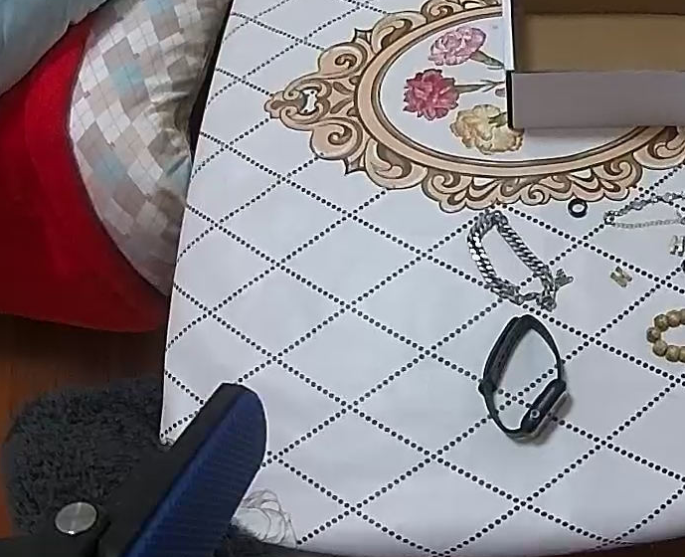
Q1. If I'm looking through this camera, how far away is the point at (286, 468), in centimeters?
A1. 39.1

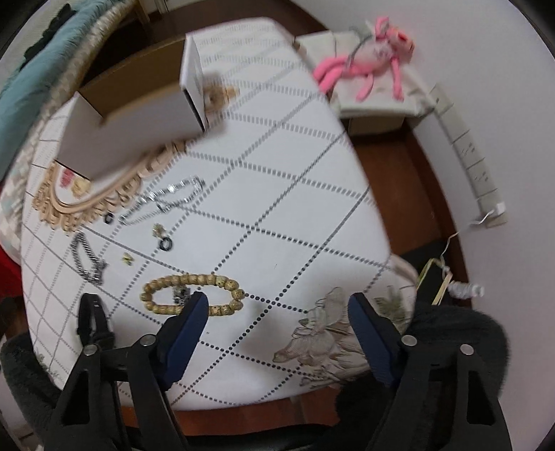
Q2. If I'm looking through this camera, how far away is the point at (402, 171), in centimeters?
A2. 67.7

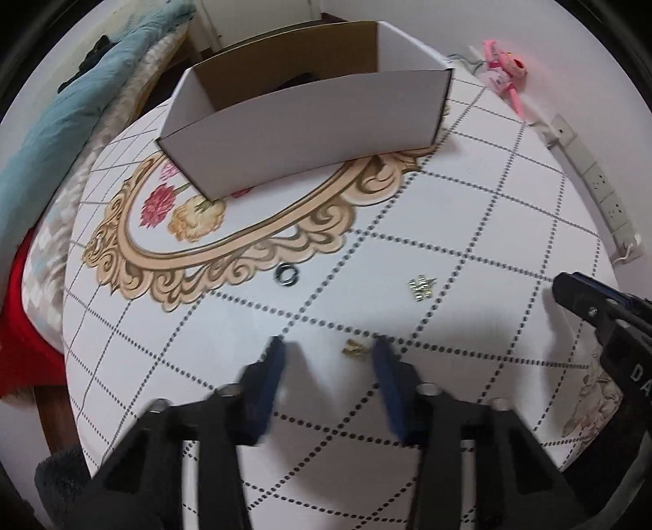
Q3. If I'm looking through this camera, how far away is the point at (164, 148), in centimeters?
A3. 10.7

